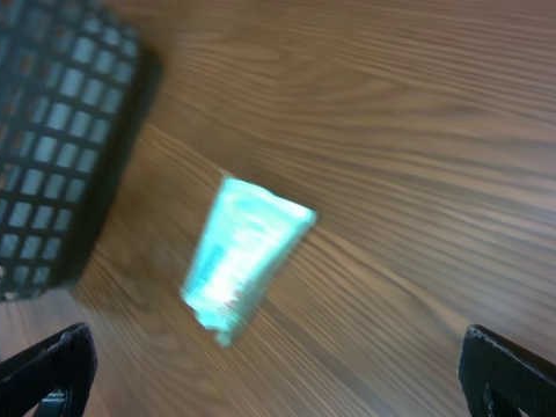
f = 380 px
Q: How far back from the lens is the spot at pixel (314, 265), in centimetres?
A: 28.5 cm.
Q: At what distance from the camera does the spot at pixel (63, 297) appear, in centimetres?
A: Somewhere near 49.1 cm.
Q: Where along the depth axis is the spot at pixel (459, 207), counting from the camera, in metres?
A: Close to 0.235 m.
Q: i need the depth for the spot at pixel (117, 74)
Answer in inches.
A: The depth is 16.1 in.
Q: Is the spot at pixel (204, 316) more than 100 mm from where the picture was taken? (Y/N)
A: Y
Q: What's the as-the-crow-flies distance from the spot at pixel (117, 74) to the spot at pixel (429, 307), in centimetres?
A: About 38.4 cm, straight-line.
